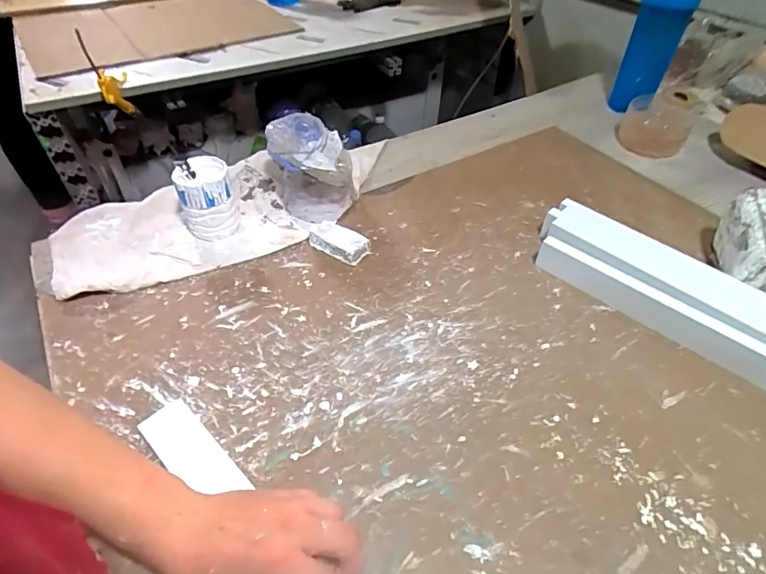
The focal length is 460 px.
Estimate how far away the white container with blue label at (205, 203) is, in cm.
59.0
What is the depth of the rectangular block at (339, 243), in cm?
58.1
